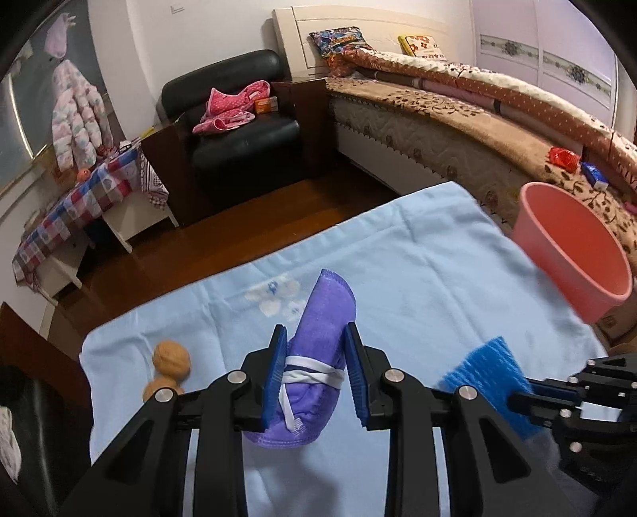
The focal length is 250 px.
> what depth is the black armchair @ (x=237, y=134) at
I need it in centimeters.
101cm or so.
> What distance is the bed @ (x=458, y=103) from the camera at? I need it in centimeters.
59cm, roughly.
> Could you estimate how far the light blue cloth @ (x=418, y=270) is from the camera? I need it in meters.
Its depth is about 0.22m.
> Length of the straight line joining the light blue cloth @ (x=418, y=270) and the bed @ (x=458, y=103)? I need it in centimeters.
That's roughly 79cm.
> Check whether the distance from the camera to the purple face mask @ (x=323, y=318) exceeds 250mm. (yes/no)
no
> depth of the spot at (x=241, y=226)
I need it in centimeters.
111cm.
